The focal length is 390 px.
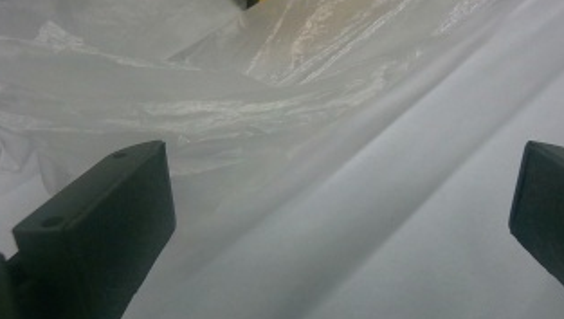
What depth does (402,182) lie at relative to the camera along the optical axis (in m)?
0.142

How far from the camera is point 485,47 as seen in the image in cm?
18.3

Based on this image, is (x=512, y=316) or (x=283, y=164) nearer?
(x=512, y=316)

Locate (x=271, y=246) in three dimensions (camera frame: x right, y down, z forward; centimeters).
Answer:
(-0.4, 3.0, 13.6)

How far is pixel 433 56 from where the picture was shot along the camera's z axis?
18.6 centimetres

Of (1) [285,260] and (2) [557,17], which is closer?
(1) [285,260]

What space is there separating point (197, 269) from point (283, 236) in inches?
1.23

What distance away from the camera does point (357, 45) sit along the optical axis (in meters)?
0.201

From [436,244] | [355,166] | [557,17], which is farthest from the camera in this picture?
[557,17]

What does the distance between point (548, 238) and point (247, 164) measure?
103 millimetres

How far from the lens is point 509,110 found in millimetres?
154

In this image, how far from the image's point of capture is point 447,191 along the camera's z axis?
13.6 centimetres

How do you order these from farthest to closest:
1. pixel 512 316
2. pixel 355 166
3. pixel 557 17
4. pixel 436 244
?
pixel 557 17 > pixel 355 166 > pixel 436 244 > pixel 512 316

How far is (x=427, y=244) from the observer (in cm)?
12.5

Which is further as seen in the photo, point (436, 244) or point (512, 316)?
point (436, 244)

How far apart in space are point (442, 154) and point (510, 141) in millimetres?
27

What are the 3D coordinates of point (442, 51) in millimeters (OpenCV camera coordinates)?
(79, -53, 187)

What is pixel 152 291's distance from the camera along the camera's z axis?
13.3 cm

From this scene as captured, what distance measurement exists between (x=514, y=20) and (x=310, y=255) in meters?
0.165

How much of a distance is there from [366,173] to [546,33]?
12.5 centimetres

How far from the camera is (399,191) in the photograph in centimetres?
14.0

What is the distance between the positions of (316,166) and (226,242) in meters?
0.045

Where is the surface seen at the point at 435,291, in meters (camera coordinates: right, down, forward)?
(0.047, 0.040, 0.114)
